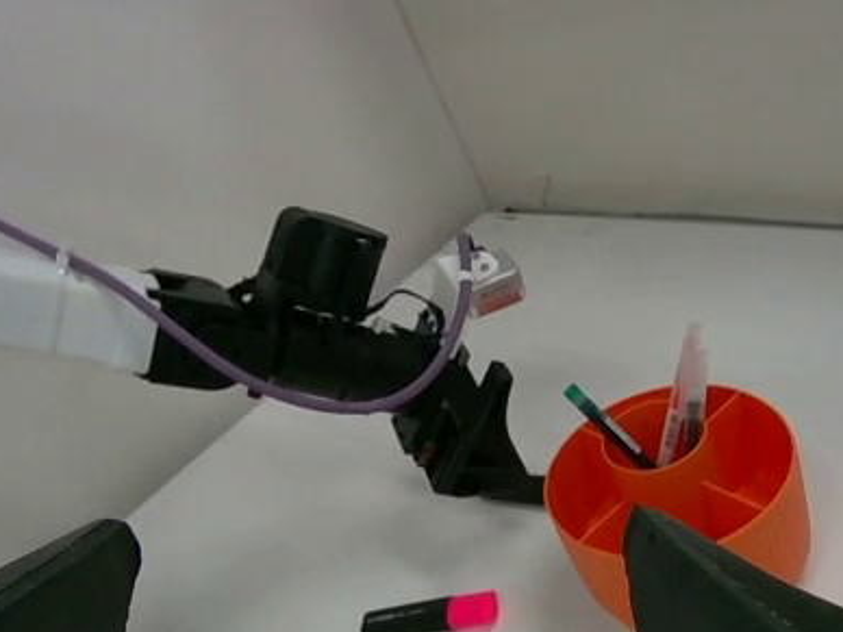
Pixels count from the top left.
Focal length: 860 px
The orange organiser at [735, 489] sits 41.3 cm from the gripper's fingertips.
